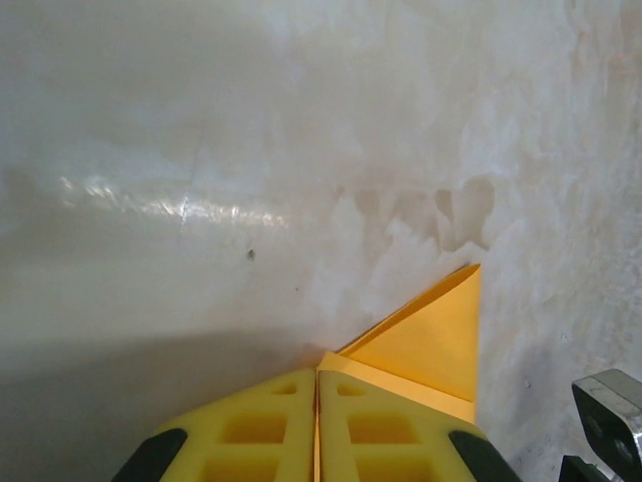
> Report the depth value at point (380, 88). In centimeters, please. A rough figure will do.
Roughly 10 cm from the viewpoint.
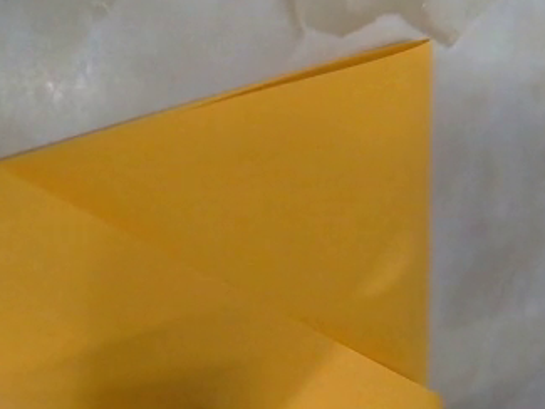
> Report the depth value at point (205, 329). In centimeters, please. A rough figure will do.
Roughly 9 cm from the viewpoint.
